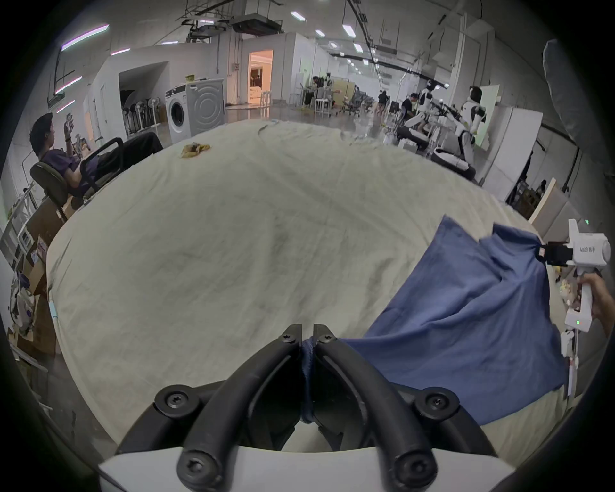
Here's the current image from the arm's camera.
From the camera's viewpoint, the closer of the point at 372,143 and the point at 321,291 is the point at 321,291.
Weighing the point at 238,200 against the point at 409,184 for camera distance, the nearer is the point at 238,200.
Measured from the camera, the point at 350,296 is 0.210 metres away.
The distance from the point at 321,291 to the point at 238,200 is 0.225 metres.
